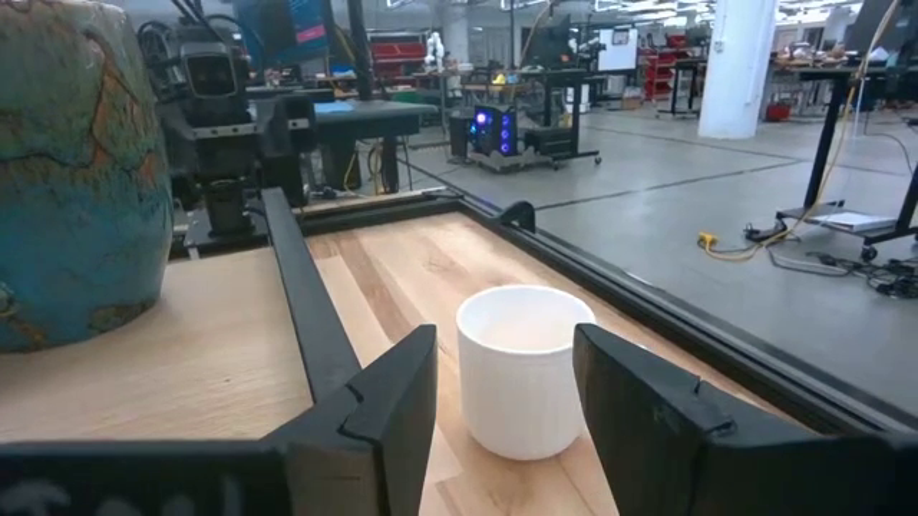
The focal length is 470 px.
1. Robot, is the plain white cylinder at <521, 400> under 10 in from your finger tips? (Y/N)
Y.
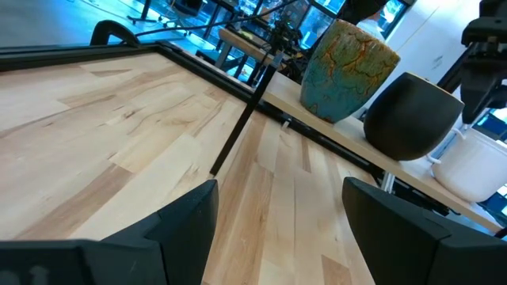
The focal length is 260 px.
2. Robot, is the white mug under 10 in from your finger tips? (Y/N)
N.
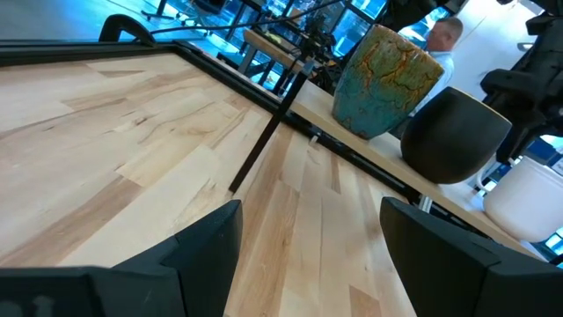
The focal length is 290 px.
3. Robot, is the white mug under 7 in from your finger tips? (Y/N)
N.
